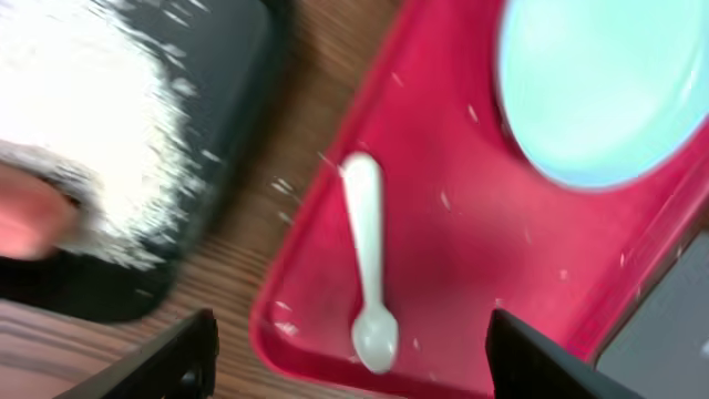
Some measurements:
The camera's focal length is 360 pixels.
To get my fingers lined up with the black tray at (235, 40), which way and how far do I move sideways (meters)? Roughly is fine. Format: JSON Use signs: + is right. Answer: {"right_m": -0.06}
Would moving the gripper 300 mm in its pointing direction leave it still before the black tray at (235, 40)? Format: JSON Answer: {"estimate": false}
